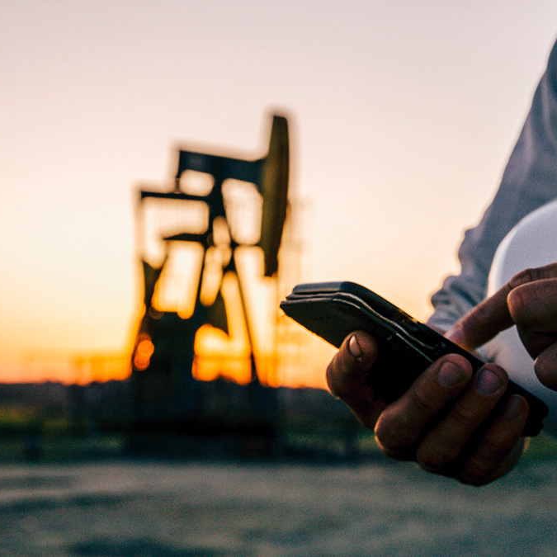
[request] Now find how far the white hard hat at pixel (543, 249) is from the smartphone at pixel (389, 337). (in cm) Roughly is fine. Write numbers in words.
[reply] fourteen centimetres
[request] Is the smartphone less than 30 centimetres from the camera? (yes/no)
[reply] no
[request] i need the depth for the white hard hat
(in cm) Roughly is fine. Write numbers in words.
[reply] fifty-six centimetres
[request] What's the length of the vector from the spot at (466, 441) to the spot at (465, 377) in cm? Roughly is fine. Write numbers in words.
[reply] six centimetres
